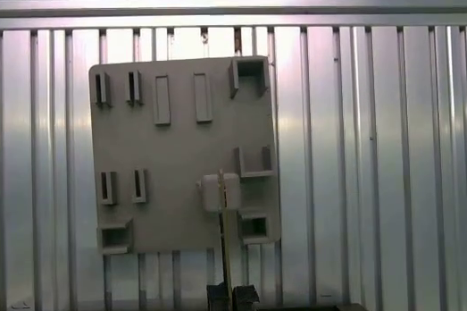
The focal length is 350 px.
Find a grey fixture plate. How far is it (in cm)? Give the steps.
Position in the image: (172, 121)
Edges: (180, 60), (190, 248)
Size in pixels = √((190 - 180)² + (248 - 60)²) = 188 px
True size ≈ 21.7 cm
Distance from the camera = focal length · true size / size in pixels = 350 · 21.7 / 188 = 40.4 cm
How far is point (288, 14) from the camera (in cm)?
42.6
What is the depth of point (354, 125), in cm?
42.5
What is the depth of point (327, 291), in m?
0.412
